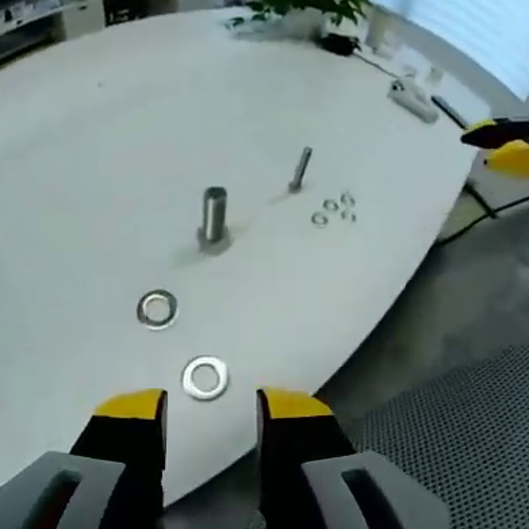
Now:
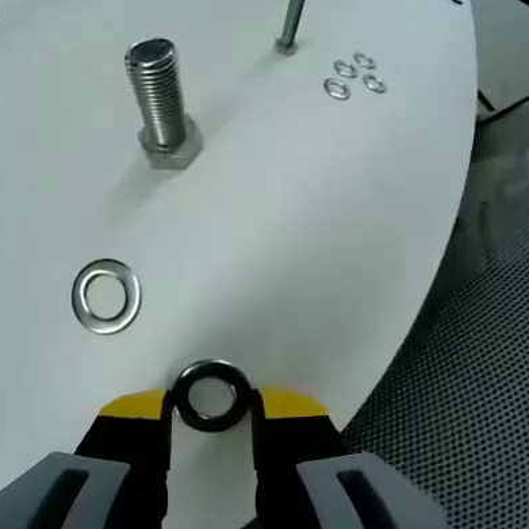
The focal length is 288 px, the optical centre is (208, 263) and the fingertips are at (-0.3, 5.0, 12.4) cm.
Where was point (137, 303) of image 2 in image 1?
[176, 317]
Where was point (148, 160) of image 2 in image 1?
[198, 244]
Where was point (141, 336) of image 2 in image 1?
[175, 334]
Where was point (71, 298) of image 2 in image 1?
[136, 306]
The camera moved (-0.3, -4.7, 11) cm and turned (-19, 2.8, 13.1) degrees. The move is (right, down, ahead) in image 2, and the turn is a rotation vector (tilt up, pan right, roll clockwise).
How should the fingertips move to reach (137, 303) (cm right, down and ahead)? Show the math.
Match in image 1: (176, 317)
Lens distortion: small
Without the rotation = (176, 317) rotated by (19, -2.8, -13.1) degrees = (164, 229)
Parallax in y = 229 - 303 = -74 px
Pixels from centre = 229 - 263 = -34 px
Depth = (focal length * move down - pixels from centre * move ahead) / parallax = (288 * (-4.7) - (-34) * 11) / (-74) = (-1353.6 - (-374)) / (-74) = -979.6 / (-74) = 13.2 cm
Right of the camera = (x - centre x) * depth / focal length = (137 - 208) * 13.2 / 288 = -3.3 cm
Down from the camera = (y - centre y) * depth / focal length = (303 - 263) * 13.2 / 288 = 1.8 cm
Offset = (right, down, depth) - fingertips = (-3.3, 1.8, 13.2) - (-0.3, 5.0, 12.4) = (-3.0, -3.2, 0.8) cm
Would closing now pinch that exact spot? no
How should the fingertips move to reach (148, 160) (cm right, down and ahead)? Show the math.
Match in image 1: (198, 244)
Lens distortion: too large to triangulate
Depth ~ 14.6 cm
Right of the camera ~ -3.2 cm
Down from the camera ~ -5.6 cm
Offset = (right, down, depth) - fingertips = (-3.2, -5.6, 14.6) - (-0.3, 5.0, 12.4) = (-2.9, -10.6, 2.2) cm
Would closing now pinch that exact spot? no
